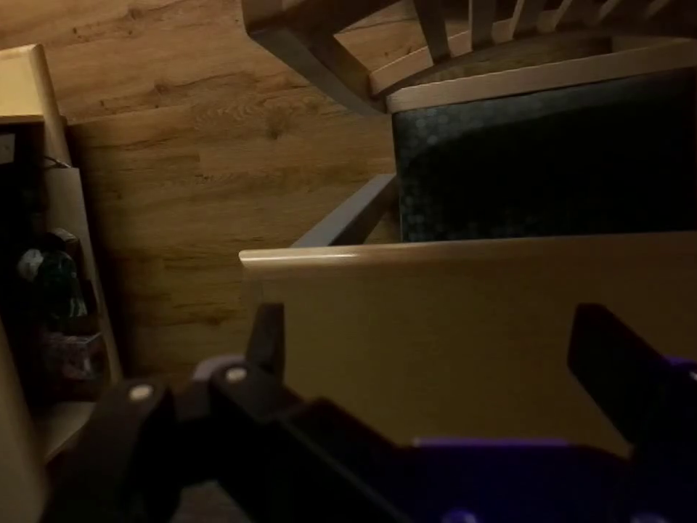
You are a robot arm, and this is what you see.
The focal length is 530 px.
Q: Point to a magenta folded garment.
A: I don't see any magenta folded garment in this image.
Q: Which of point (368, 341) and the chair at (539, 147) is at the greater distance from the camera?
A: The chair at (539, 147), it's more distant.
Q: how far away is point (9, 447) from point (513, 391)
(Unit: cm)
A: approx 107.9 cm
